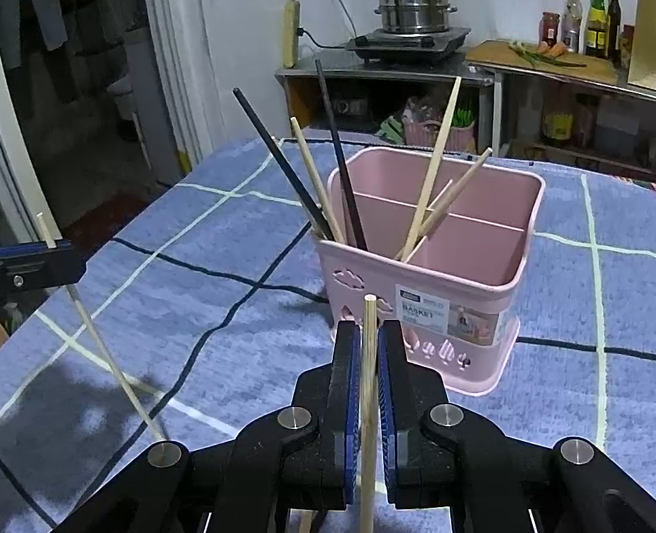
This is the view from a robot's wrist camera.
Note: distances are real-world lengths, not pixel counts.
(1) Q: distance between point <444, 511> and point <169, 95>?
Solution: 143.8 cm
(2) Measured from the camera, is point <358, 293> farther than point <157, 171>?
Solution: no
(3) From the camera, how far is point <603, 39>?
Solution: 103.1 cm
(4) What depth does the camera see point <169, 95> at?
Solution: 129.2 cm
